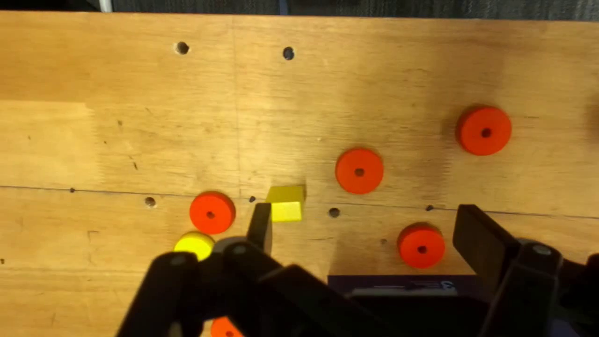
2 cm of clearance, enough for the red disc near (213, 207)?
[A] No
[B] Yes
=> A
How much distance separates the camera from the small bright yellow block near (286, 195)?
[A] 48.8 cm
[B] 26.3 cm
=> B
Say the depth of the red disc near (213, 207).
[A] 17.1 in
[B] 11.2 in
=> B
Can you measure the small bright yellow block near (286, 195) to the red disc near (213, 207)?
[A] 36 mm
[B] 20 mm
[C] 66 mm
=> C
